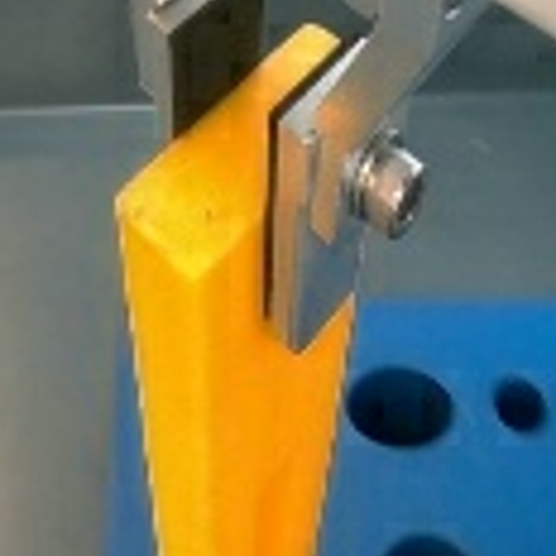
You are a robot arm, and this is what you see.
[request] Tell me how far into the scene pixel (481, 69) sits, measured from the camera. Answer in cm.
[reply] Looks like 49.4 cm.
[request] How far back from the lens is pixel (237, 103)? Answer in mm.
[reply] That's 141 mm.
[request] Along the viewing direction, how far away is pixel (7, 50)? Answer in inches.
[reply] The camera is 17.8 in from pixel (7, 50).
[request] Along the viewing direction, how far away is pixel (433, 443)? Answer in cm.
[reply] Approximately 30.8 cm.
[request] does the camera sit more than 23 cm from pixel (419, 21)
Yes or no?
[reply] No
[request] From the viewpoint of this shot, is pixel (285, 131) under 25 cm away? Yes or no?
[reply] Yes
